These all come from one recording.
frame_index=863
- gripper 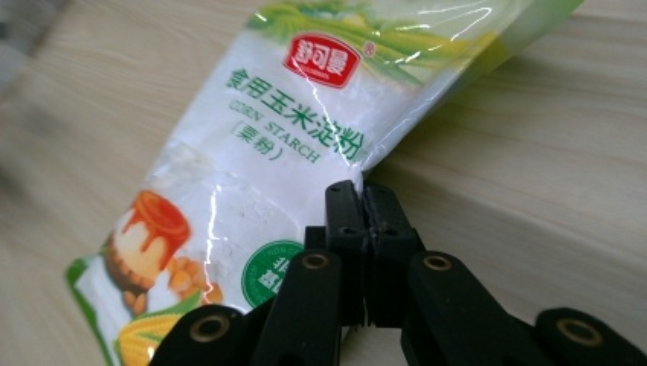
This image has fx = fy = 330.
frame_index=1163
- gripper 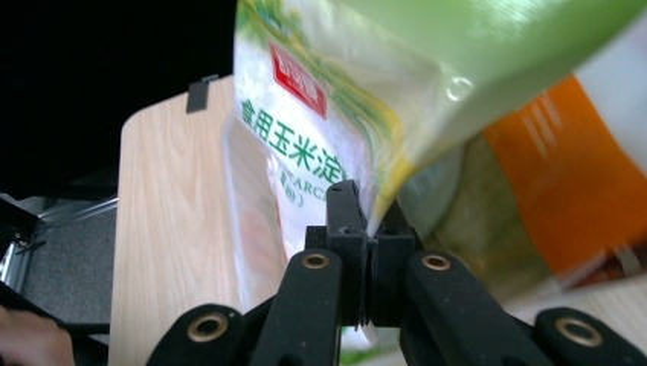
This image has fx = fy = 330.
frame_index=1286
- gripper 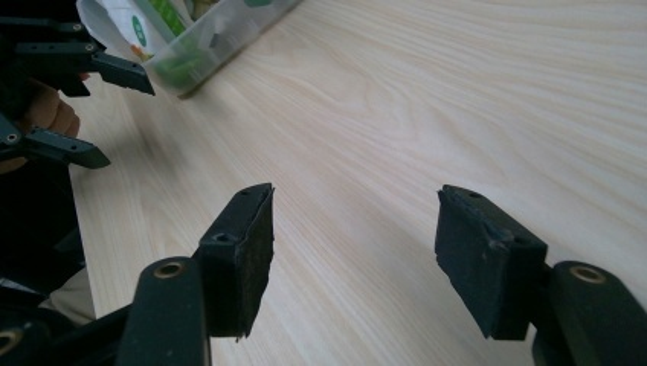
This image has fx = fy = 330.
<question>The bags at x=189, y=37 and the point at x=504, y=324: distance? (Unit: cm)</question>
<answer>32</answer>
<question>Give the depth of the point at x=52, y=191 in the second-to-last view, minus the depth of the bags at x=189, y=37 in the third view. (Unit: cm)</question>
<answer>75</answer>
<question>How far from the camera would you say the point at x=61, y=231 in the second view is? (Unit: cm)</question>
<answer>116</answer>
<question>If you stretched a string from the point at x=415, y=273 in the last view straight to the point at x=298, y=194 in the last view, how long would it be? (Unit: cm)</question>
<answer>9</answer>
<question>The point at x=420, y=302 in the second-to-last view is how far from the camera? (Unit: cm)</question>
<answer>6</answer>
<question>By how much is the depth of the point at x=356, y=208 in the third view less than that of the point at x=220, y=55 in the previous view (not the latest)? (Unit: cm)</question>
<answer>62</answer>
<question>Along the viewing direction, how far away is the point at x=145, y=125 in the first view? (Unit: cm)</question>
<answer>22</answer>
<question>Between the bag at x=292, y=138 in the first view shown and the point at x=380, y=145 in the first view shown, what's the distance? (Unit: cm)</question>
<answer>4</answer>
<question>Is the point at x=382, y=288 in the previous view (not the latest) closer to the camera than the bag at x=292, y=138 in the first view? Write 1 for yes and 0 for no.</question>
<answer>1</answer>
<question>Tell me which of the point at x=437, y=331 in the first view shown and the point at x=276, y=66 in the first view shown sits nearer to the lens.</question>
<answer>point at x=437, y=331 in the first view shown</answer>
